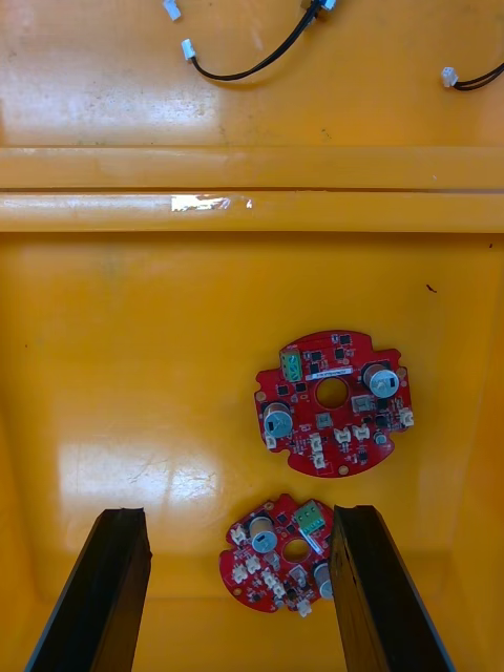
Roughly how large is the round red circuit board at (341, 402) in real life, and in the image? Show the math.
Real span ≈ 9.2 cm
Endpoints: (258, 415), (410, 392)
Span in the image = √((410 − 258)² + (415 − 392)²) = 154 px
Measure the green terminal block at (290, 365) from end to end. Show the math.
Real span ≈ 1.8 cm
Endpoints: (289, 350), (293, 381)
Span in the image = √((293 − 289)² + (381 − 350)²) = 31 px
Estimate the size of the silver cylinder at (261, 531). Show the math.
Real span ≈ 2.2 cm
Endpoints: (258, 517), (267, 551)
Span in the image = √((267 − 258)² + (551 − 517)²) = 35 px
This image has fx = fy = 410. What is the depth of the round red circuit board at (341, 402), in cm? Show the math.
Distance = focal length × real span ÷ span in the image = 410 × 9.2 ÷ 154 = 24.5 cm
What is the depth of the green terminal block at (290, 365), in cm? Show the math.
Distance = focal length × real span ÷ span in the image = 410 × 1.8 ÷ 31 = 23.8 cm
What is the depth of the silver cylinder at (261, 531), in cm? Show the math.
Distance = focal length × real span ÷ span in the image = 410 × 2.2 ÷ 35 = 25.8 cm
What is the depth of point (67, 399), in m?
0.26
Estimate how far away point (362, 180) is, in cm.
15.7
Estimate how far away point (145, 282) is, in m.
0.23
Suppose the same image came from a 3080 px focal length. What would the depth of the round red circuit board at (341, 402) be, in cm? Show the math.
Distance = focal length × real span ÷ span in the image = 3080 × 9.2 ÷ 154 = 184.0 cm
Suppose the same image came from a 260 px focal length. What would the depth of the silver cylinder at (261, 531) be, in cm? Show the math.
Distance = focal length × real span ÷ span in the image = 260 × 2.2 ÷ 35 = 16.3 cm
